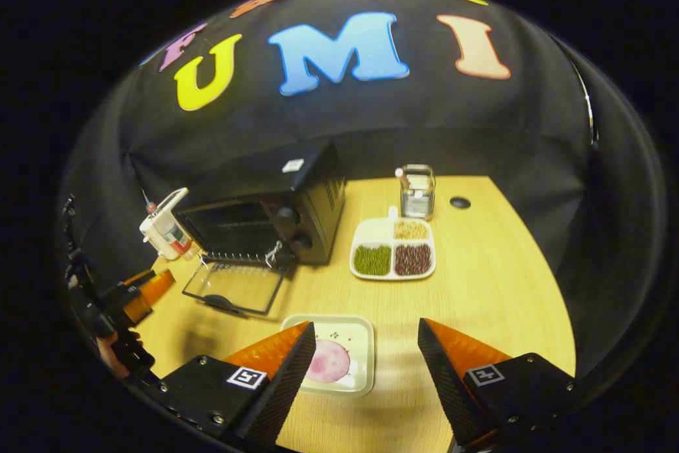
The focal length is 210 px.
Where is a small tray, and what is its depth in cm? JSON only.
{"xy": [376, 230], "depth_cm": 42.7}
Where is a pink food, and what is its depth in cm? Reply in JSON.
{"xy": [332, 361], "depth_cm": 24.3}
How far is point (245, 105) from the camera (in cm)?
41.0
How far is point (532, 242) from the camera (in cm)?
34.3
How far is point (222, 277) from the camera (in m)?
0.39
